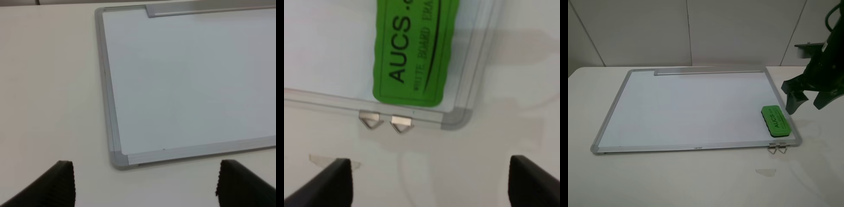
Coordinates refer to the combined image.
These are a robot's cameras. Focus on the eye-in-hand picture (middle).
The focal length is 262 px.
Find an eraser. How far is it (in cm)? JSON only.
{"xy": [411, 51], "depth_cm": 20.0}
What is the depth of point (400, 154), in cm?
28.2
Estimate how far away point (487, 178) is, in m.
0.296
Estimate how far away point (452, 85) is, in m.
0.247
